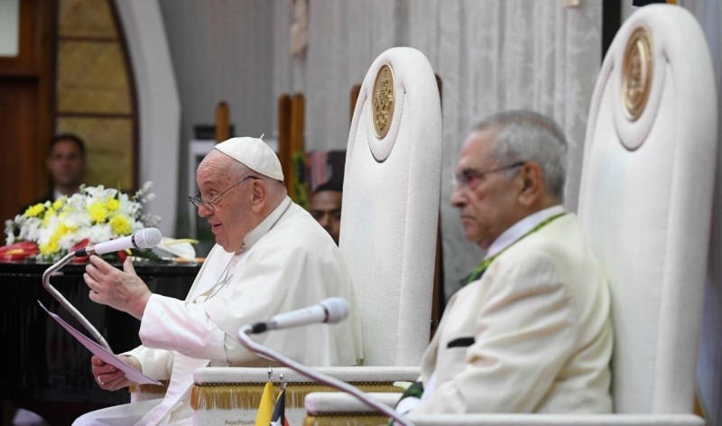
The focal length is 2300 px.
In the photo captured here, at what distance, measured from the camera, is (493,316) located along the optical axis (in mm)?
4676

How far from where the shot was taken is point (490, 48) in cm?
1151

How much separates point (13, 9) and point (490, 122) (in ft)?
59.4

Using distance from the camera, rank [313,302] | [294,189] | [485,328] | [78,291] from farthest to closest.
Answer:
[294,189] → [78,291] → [313,302] → [485,328]

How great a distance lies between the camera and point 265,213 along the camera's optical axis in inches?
297

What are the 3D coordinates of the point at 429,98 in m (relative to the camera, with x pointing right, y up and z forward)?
(0.20, 0.34, 6.86)

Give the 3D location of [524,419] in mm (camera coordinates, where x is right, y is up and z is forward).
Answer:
(323, -407, 4543)

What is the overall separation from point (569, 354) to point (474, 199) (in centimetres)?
48

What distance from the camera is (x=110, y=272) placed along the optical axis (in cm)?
705

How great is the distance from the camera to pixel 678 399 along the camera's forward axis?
4.72 metres

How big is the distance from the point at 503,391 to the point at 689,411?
429mm

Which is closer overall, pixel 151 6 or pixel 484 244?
pixel 484 244

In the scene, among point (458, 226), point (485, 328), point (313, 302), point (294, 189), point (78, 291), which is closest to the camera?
point (485, 328)

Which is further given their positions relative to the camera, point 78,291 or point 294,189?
point 294,189

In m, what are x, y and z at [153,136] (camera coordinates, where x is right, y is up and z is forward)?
(-2.08, 0.77, 23.08)

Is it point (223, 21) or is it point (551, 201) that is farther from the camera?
point (223, 21)

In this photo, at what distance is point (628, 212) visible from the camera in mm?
5035

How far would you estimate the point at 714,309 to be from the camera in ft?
19.3

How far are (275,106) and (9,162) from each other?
3060 mm

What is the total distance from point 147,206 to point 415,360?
16.5 m

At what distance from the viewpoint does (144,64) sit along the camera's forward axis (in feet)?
75.9

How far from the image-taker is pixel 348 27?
18156 millimetres

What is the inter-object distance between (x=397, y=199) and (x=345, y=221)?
1.07m
